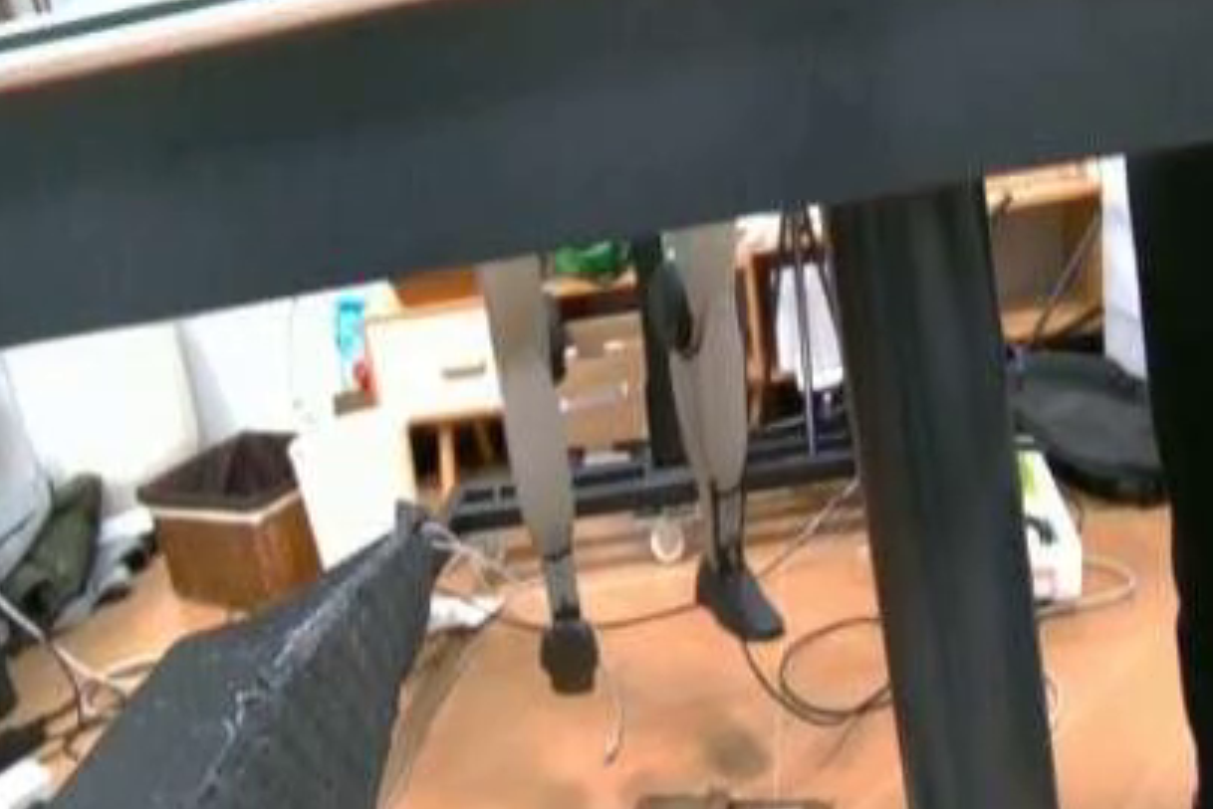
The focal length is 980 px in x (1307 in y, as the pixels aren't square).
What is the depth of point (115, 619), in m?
2.214
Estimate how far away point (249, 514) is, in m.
2.047
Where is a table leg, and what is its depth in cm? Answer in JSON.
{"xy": [909, 252], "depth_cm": 22.7}
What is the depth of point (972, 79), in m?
0.180
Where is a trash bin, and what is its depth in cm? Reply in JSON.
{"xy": [231, 520], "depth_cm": 206.4}
